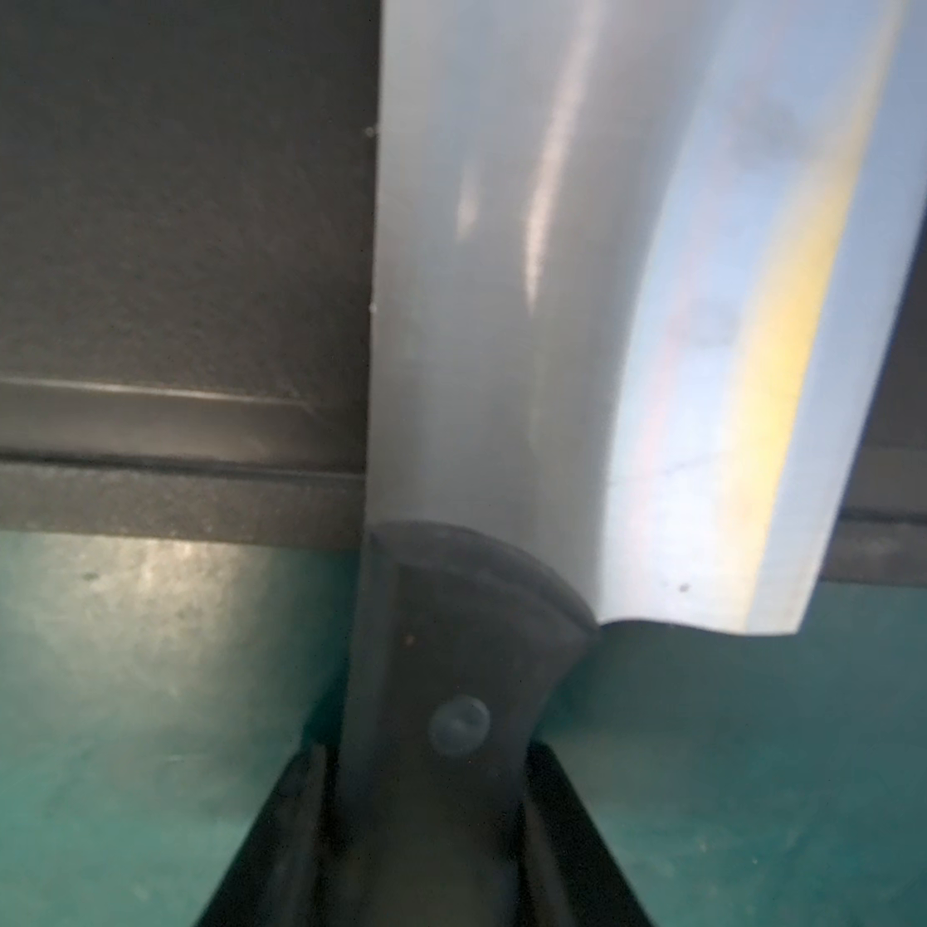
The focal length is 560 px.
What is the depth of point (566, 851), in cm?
7.1
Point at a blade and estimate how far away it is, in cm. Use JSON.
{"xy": [657, 174], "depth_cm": 6.5}
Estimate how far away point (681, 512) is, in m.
0.08
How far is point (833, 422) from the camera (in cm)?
7.5
